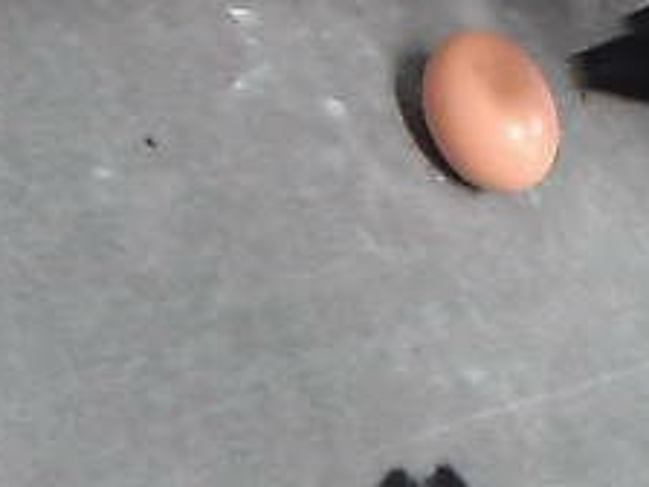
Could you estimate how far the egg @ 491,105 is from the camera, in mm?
about 456 mm
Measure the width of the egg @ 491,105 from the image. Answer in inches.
about 1.9 in
